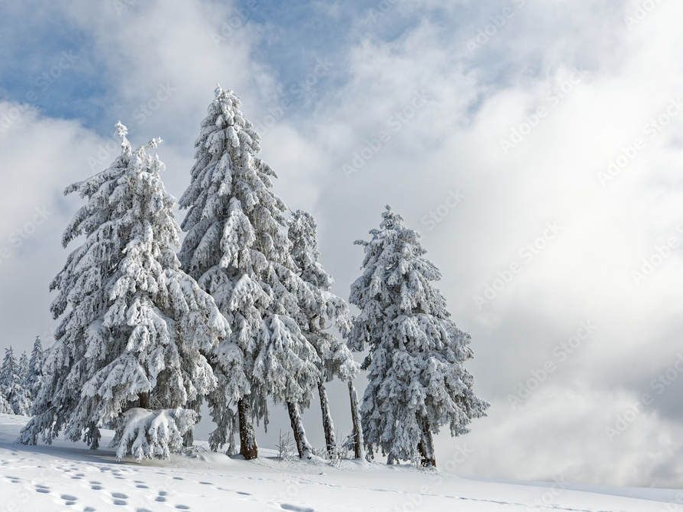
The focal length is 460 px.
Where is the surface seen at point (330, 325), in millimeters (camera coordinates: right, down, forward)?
(-485, 3155, 20775)

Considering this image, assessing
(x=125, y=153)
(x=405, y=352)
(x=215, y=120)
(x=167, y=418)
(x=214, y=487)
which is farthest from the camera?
(x=405, y=352)

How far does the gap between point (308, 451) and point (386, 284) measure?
9174 mm

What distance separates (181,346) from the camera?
14453 millimetres

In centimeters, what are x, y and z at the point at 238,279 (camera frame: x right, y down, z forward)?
(-383, 89, 1708)

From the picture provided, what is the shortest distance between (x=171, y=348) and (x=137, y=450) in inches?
115

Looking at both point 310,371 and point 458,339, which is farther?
point 458,339

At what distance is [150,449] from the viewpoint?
474 inches

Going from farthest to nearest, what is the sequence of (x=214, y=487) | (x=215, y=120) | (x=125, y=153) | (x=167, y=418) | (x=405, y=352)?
(x=405, y=352) → (x=215, y=120) → (x=125, y=153) → (x=167, y=418) → (x=214, y=487)

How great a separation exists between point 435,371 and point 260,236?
33.2 ft

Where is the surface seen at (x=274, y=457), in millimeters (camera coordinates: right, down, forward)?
(-2559, 7710, 17613)

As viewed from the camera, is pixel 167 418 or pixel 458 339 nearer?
pixel 167 418

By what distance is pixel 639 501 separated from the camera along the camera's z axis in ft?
41.1

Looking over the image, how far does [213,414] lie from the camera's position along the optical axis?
1693 cm

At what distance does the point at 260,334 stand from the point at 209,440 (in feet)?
15.2

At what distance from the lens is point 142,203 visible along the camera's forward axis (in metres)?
15.3

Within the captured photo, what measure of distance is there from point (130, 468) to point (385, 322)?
14820 mm

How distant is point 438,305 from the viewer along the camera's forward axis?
24358 millimetres

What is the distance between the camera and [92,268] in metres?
14.2

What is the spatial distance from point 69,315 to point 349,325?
36.4 feet

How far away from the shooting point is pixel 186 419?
12.8 metres

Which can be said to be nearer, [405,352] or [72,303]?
[72,303]

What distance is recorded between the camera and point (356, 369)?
1987 cm
